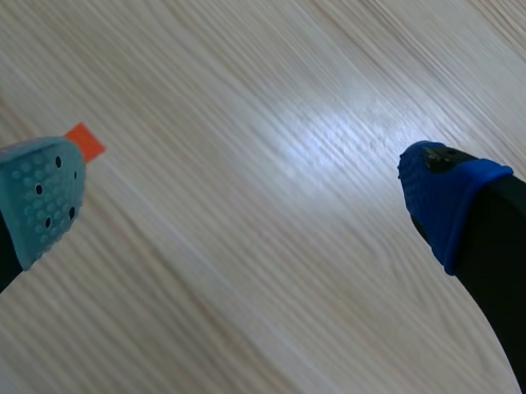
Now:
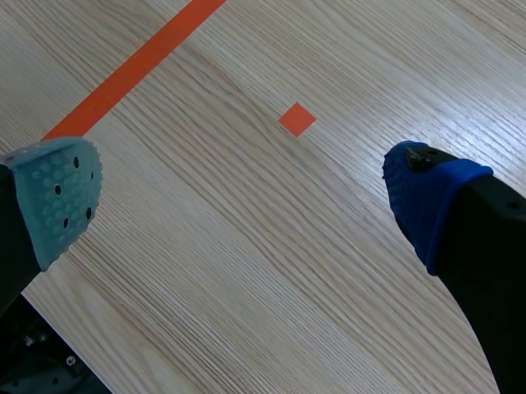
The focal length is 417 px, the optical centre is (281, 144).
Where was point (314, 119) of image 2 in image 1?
[103, 149]
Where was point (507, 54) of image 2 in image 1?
[375, 87]
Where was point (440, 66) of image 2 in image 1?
[289, 93]
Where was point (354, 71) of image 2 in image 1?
[172, 87]
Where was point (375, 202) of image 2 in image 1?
[172, 273]
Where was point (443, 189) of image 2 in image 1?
on the gripper
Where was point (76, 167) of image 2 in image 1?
on the gripper
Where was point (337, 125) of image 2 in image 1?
[136, 161]
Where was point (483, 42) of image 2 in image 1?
[348, 68]
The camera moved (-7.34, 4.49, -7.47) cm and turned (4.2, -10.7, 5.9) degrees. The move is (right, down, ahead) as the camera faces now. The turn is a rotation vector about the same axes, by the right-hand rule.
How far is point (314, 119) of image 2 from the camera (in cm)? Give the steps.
Match in image 1: (103, 149)
Lens distortion: small
Corrected for the turn = (103, 149) rotated by (-4.2, 10.7, -5.9) degrees = (191, 192)
Disparity in x = 191 - 314 = -123 px
Pixels from centre = 191 - 281 = -90 px
Depth = (focal length * move right - pixels from centre * move ahead) / disparity = (417 * (-7.34) - (-90) * (-7.47)) / (-123) = (-3060.78 - 672.3) / (-123) = -3733.08 / (-123) = 30.4 cm
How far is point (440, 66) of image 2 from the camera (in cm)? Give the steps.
Match in image 1: (289, 93)
Lens distortion: small
Corrected for the turn = (289, 93) rotated by (-4.2, 10.7, -5.9) degrees = (364, 119)
Disparity in x = 364 - 440 = -76 px
Pixels from centre = 364 - 281 = 83 px
Depth = (focal length * move right - pixels from centre * move ahead) / disparity = (417 * (-7.34) - 83 * (-7.47)) / (-76) = (-3060.78 - (-620.01)) / (-76) = -2440.77 / (-76) = 32.1 cm
